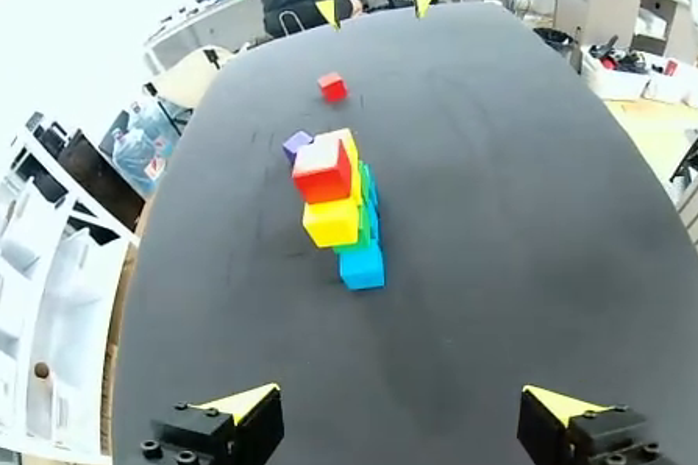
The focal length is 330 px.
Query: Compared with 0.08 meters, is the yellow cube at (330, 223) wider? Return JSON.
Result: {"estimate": false}
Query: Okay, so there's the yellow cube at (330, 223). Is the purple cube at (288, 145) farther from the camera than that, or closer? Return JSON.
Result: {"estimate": "farther"}
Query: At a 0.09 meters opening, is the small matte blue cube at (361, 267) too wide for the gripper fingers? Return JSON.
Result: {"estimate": false}
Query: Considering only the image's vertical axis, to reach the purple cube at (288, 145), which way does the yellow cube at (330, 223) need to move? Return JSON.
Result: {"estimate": "up"}
